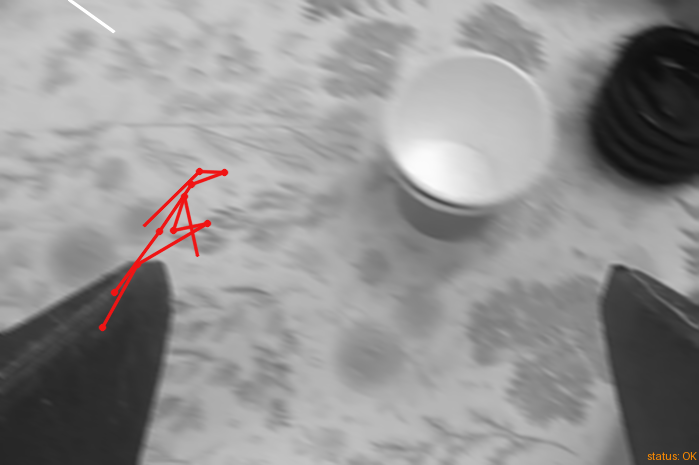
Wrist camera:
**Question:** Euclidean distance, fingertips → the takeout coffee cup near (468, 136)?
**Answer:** Distance from the claw tips to the takeout coffee cup near (468, 136) is estimated at 35.2 cm.

